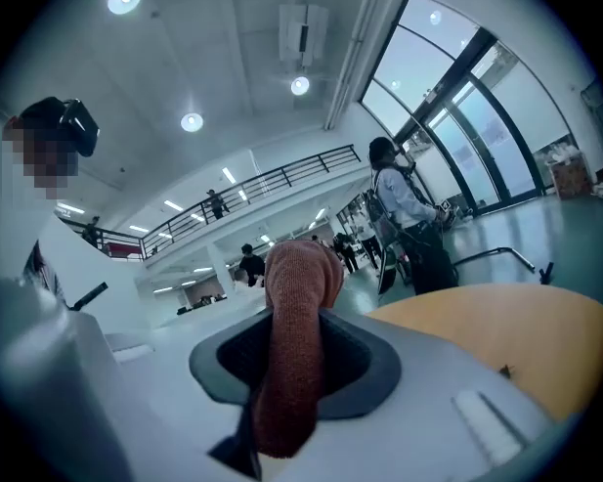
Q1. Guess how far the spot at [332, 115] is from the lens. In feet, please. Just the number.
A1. 11.5

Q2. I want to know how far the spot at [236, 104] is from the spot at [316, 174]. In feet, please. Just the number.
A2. 9.9

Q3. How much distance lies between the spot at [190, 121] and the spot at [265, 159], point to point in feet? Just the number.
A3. 7.3

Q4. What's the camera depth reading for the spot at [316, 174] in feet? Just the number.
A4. 12.5

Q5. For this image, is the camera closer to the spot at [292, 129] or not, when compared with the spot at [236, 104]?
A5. no

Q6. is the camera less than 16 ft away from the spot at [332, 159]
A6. yes

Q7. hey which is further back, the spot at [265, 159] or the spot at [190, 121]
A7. spot at [265, 159]

